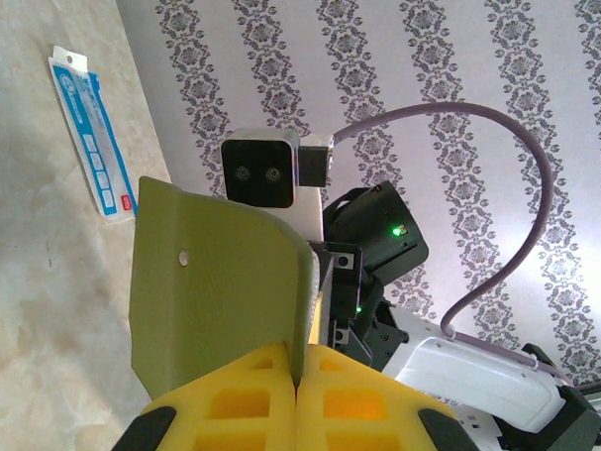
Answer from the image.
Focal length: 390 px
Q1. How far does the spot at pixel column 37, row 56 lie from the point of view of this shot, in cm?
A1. 36.2 cm, roughly.

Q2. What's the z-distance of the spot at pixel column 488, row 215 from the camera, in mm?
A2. I'd say 689 mm.

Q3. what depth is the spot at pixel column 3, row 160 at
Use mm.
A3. Looks like 288 mm.

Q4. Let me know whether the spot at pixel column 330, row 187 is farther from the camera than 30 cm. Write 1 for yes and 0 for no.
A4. 1

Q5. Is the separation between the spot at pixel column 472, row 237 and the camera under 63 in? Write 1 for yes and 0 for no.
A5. 1

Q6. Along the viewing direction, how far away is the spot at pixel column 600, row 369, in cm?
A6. About 72.1 cm from the camera.

